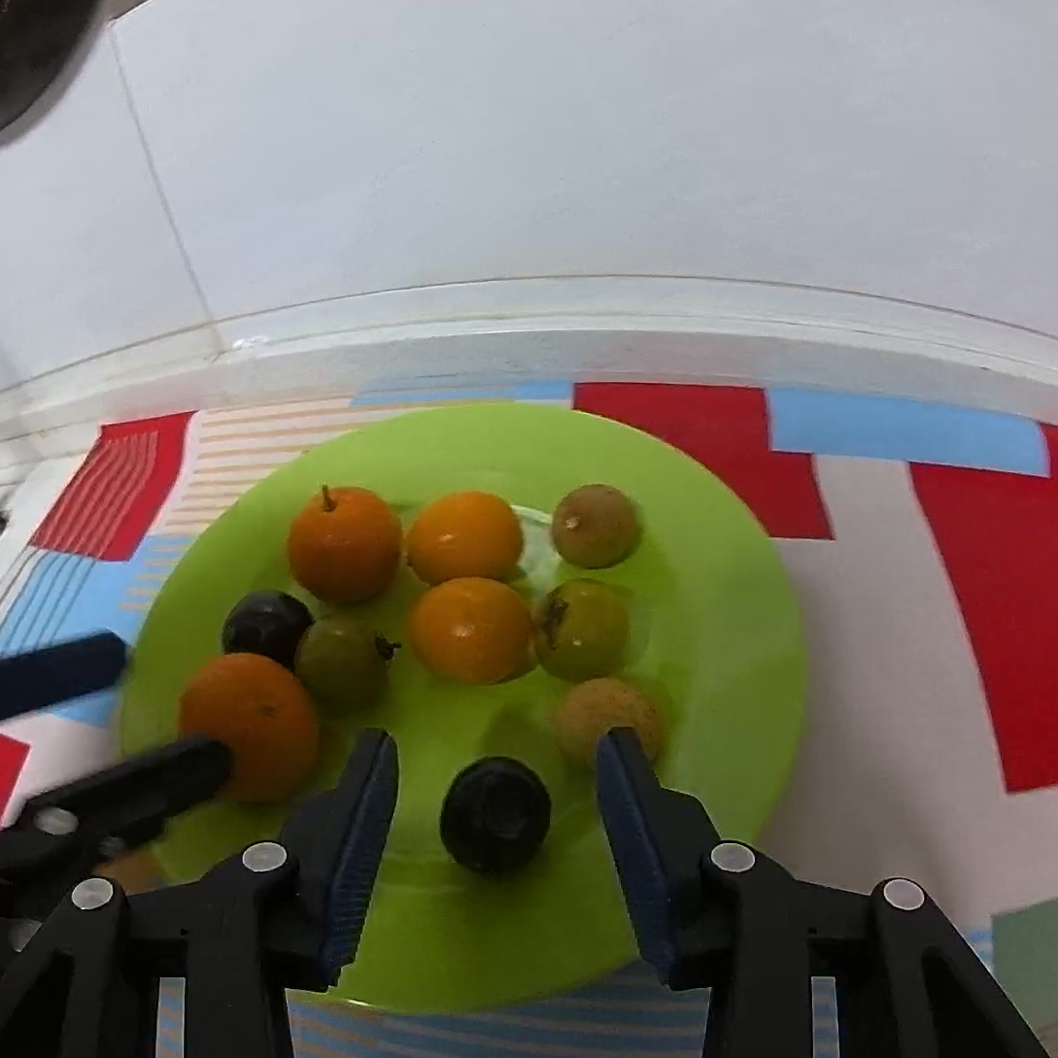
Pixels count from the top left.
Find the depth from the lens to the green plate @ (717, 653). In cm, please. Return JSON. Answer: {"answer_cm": 16.1}
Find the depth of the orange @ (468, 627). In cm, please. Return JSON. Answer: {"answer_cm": 16.1}
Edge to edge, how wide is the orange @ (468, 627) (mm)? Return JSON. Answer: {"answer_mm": 36}
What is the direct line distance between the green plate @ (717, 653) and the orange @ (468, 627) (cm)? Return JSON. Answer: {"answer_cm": 7.0}
